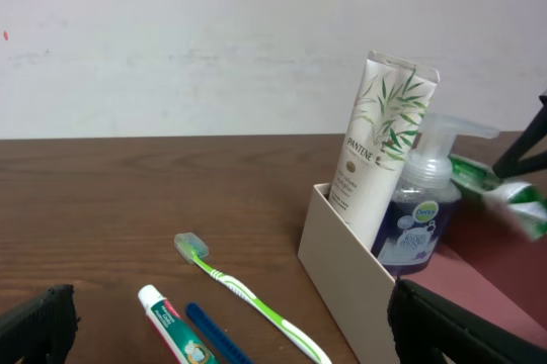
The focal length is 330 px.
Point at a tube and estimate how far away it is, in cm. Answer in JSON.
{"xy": [398, 85], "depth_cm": 22.8}
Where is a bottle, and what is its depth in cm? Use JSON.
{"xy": [424, 198], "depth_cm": 29.2}
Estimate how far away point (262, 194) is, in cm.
46.4
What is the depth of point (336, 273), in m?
0.277
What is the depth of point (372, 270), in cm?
22.8
